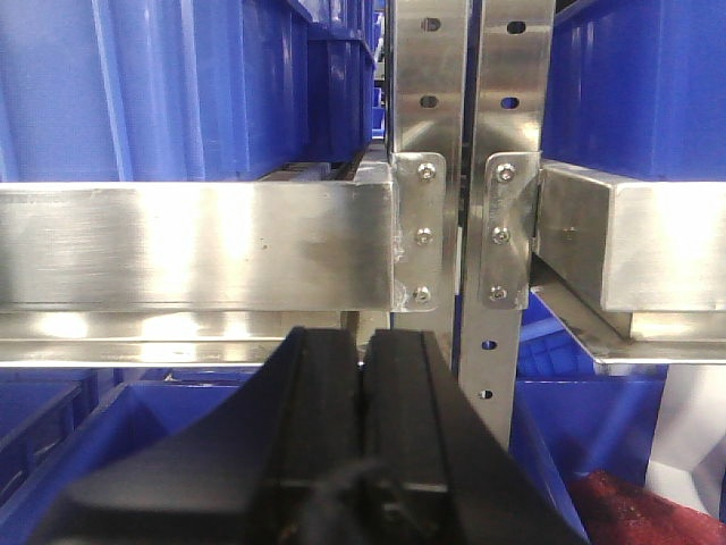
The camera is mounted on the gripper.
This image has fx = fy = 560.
Operator: distance from camera to point x=245, y=42?
Options: 40 cm | 94 cm | 62 cm | 26 cm
Robot: 40 cm
Operator: Is point x=638, y=510 nearer to the camera than point x=363, y=256, or the other way round?
Options: point x=638, y=510 | point x=363, y=256
Robot: point x=363, y=256
Operator: the depth at point x=467, y=293?
Options: 44 cm | 21 cm
Robot: 44 cm
